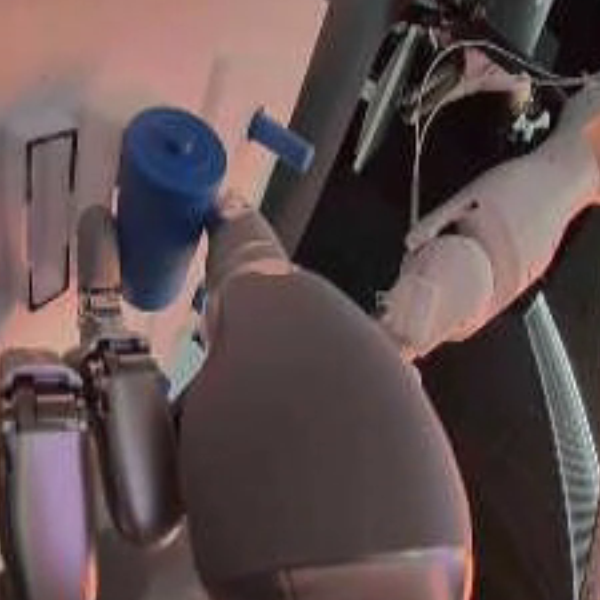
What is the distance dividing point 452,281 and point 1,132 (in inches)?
14.68

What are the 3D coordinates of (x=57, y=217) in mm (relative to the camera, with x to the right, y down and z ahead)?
(-77, -23, 96)

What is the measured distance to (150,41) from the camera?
0.381 ft

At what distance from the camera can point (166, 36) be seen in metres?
0.123

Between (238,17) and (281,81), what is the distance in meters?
0.094

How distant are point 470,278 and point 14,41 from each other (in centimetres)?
38.6

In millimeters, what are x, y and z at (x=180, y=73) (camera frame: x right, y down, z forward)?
(-48, -82, 141)

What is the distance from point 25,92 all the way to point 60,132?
15 mm

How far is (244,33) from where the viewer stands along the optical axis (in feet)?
0.576

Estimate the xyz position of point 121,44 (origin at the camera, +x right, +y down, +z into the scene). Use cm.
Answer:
(-5.8, -7.5, 10.4)

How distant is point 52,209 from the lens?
9.2 cm

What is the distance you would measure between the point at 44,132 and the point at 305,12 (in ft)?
0.733

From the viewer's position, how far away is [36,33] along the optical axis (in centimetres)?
7.1

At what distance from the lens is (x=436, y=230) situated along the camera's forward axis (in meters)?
0.403

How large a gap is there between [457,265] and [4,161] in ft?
1.239

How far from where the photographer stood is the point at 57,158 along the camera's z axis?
0.086 meters

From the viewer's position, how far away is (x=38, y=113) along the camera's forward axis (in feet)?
0.275

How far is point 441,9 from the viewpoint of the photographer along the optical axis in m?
0.567
